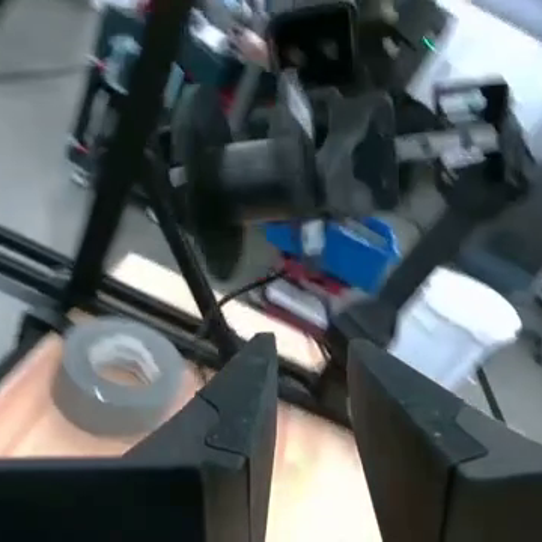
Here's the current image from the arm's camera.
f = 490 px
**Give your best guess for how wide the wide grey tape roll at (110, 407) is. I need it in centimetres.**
It's about 12.2 cm across.

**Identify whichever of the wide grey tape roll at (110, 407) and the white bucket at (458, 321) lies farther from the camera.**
The farther one is the white bucket.

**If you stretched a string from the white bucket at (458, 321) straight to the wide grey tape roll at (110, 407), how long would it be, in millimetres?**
They're about 1492 mm apart.

